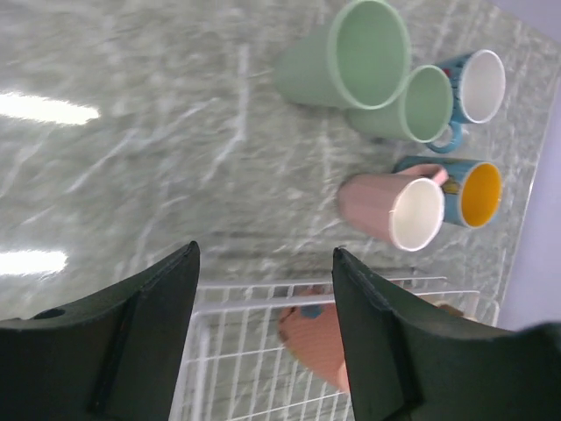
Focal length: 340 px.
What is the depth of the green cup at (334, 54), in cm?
34.3
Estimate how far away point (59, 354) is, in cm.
5.7
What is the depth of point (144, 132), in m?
0.334
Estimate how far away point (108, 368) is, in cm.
7.3
